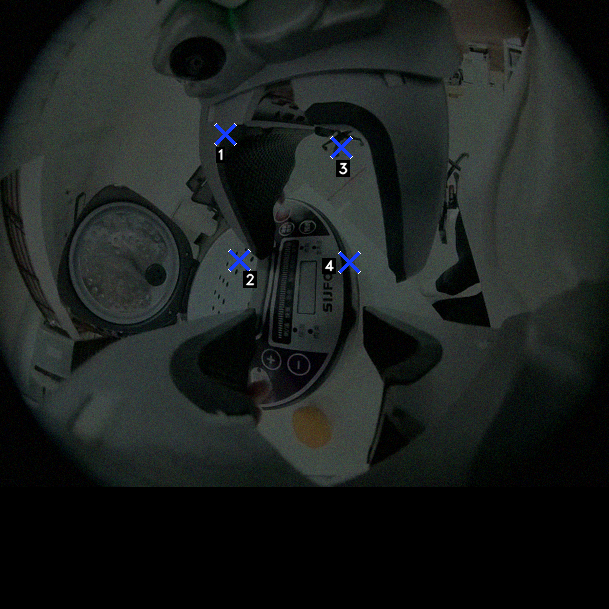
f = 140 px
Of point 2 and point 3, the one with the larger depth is point 3.
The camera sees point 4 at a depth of 0.11 m.
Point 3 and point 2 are 2.14 m apart.
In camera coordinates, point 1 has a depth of 0.06 m.
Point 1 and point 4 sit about 0.12 m from each other.
